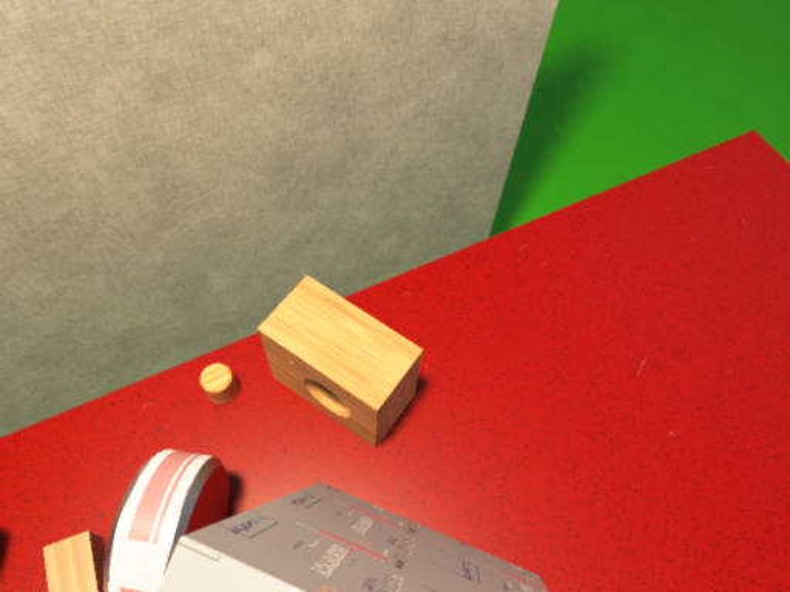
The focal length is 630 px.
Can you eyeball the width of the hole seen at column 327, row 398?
4 cm.
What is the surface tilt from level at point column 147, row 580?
37 degrees.
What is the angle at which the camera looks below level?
60 degrees.
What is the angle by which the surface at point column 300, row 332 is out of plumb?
90 degrees.
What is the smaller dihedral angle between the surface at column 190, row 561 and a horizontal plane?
19 degrees.
